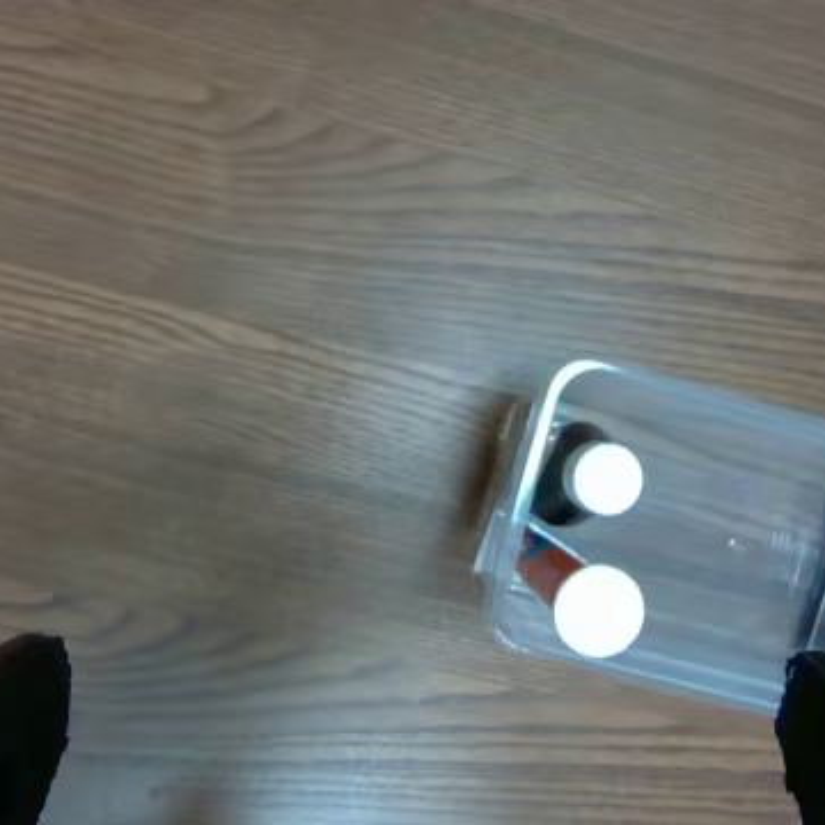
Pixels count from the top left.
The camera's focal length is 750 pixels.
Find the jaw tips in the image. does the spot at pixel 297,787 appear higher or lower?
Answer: lower
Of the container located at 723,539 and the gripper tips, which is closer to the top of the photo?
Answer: the container located at 723,539
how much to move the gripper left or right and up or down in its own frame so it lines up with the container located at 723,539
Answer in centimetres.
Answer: right 17.5 / down 18.4
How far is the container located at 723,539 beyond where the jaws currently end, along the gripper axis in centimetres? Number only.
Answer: 28.7
